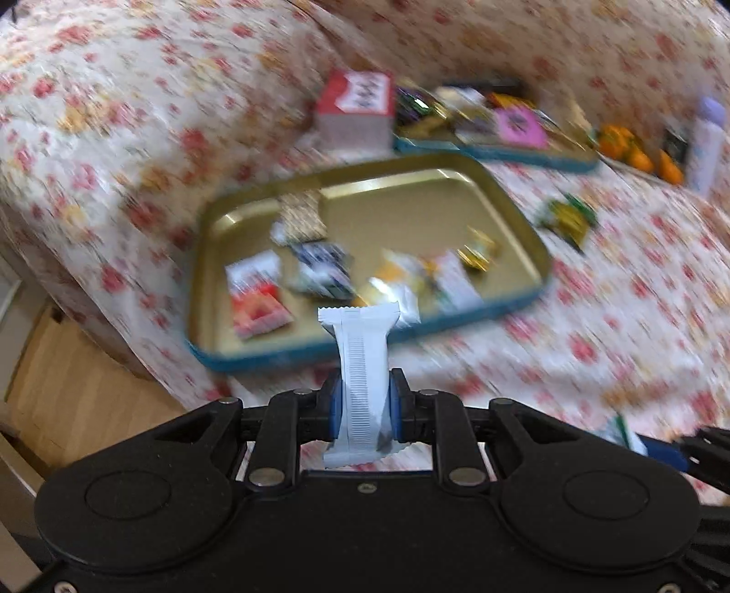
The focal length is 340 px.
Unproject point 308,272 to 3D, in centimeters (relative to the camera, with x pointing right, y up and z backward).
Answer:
(-4.9, 2.0, -27.1)

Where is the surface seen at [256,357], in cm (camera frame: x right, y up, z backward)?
(-7.5, -4.1, -21.7)

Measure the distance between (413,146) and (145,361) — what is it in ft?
1.270

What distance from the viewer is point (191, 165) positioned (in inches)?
10.16

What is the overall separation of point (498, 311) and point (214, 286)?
0.821 feet

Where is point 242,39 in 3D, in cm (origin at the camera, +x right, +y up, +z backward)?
(-14.3, 29.2, -28.5)

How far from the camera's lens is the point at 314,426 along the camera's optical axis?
96 mm

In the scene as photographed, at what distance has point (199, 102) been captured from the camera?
9.77 inches

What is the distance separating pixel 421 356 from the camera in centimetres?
25.1

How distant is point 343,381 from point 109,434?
1.089m

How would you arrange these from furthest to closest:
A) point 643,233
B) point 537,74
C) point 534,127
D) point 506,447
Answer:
point 537,74 > point 534,127 > point 643,233 > point 506,447

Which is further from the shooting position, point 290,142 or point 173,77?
point 290,142

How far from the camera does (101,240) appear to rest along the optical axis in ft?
0.653

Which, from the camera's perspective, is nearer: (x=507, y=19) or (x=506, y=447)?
(x=506, y=447)

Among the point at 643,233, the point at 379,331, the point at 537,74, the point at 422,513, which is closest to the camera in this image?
the point at 422,513

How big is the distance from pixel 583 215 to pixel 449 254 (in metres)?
0.178

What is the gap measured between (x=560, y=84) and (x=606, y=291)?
0.396 m

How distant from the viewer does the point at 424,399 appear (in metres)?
0.104

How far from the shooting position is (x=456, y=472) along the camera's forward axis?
0.060m

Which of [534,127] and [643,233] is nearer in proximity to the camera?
[643,233]

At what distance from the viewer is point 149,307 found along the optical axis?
0.242m

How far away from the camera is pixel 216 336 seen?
26.5cm

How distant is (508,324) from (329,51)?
1.512 ft
